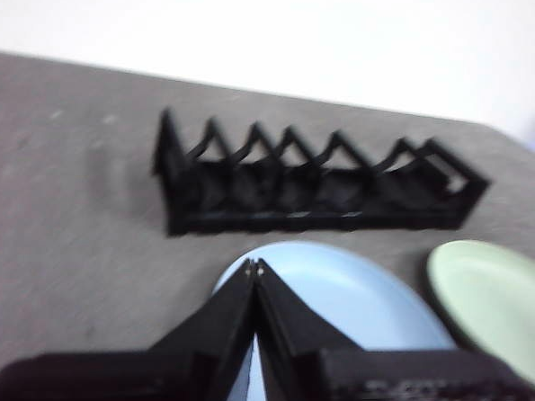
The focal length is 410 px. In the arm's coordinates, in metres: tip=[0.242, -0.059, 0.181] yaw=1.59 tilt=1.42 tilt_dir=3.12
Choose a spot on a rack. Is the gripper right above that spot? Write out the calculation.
Rack: at (315, 189)
Going straight down, the gripper lands: below the picture
Offset right in the picture: about 0.095 m
Offset up in the picture: about 0.280 m
Picture right, in the arm's axes = (cos(yaw), sin(yaw)) = (cos(1.59), sin(1.59)) = (-0.019, 1.000)
Picture up, in the arm's axes = (-sin(yaw), cos(yaw)) = (-1.000, -0.019)
Move = offset right * picture right + offset up * picture up = 0.095 * (-0.019, 1.000) + 0.280 * (-1.000, -0.019) = (-0.282, 0.090) m
New position = tip + move = (0.242, -0.059) + (-0.282, 0.090) = (-0.040, 0.031) m
Distance to move = sqrt((-0.282)^2 + 0.090^2) = 0.296 m
Lined up (within 0.02 m)? 0.296 >= 0.02, so no
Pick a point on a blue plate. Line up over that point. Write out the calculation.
Blue plate: at (346, 298)
Going straight down, the gripper lands: below the picture
Offset right in the picture: about 0.131 m
Offset up in the picture: about 0.180 m
Picture right, in the arm's axes = (cos(yaw), sin(yaw)) = (cos(1.59), sin(1.59)) = (-0.019, 1.000)
Picture up, in the arm's axes = (-sin(yaw), cos(yaw)) = (-1.000, -0.019)
Move = offset right * picture right + offset up * picture up = 0.131 * (-0.019, 1.000) + 0.180 * (-1.000, -0.019) = (-0.182, 0.128) m
New position = tip + move = (0.242, -0.059) + (-0.182, 0.128) = (0.060, 0.069) m
Distance to move = sqrt((-0.182)^2 + 0.128^2) = 0.223 m
Lined up before the move (within 0.02 m)? 0.223 >= 0.02, so no
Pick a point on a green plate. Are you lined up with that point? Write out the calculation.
Green plate: at (485, 298)
Going straight down, the gripper lands: below the picture
Offset right in the picture: about 0.297 m
Offset up in the picture: about 0.222 m
Picture right, in the arm's axes = (cos(yaw), sin(yaw)) = (cos(1.59), sin(1.59)) = (-0.019, 1.000)
Picture up, in the arm's axes = (-sin(yaw), cos(yaw)) = (-1.000, -0.019)
Move = offset right * picture right + offset up * picture up = 0.297 * (-0.019, 1.000) + 0.222 * (-1.000, -0.019) = (-0.228, 0.293) m
New position = tip + move = (0.242, -0.059) + (-0.228, 0.293) = (0.014, 0.234) m
Distance to move = sqrt((-0.228)^2 + 0.293^2) = 0.371 m
Lined up (within 0.02 m)? 0.371 >= 0.02, so no
